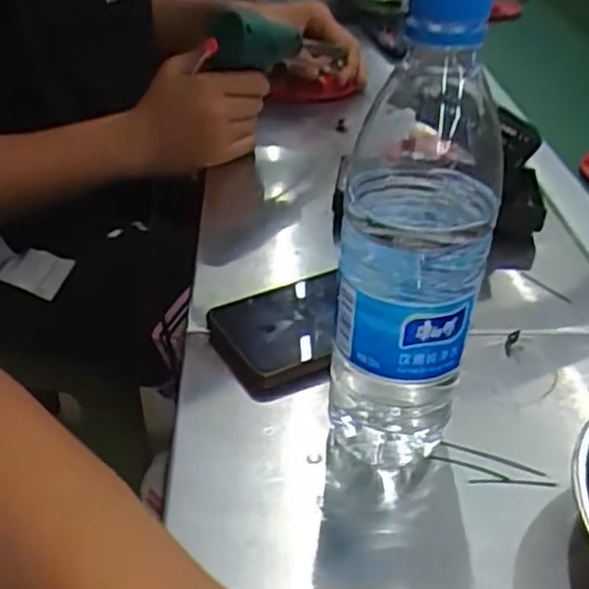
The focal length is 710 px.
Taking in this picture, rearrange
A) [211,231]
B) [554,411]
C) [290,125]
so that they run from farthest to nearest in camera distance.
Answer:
[290,125], [211,231], [554,411]

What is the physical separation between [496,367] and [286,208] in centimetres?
31.4

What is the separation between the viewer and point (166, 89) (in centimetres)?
66.9

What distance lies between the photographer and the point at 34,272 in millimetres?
763

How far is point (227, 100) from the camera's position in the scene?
0.662 meters

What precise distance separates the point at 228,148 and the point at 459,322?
1.309 feet

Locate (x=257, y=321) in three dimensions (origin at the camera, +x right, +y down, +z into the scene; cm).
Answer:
(-2.4, 1.7, 46.0)

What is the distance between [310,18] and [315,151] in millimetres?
150

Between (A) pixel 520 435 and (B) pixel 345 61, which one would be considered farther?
(B) pixel 345 61

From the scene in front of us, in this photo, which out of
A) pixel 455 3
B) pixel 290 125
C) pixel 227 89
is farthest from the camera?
pixel 290 125

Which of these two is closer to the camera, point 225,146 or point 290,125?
point 225,146

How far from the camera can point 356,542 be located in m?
0.404

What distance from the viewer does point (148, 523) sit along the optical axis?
282mm

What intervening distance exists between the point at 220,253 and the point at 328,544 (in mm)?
399

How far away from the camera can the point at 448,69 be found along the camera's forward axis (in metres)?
0.277

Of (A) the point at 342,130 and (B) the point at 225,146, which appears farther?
(A) the point at 342,130

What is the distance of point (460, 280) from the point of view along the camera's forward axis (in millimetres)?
317

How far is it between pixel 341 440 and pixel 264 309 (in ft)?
0.388

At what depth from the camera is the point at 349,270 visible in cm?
32.4

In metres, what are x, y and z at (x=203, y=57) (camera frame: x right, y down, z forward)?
(-0.083, -0.215, 0.657)

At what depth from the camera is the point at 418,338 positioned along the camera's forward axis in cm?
31.4

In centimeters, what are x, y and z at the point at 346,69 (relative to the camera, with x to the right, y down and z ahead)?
(5.6, -24.4, 79.5)

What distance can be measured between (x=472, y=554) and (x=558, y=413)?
162 millimetres
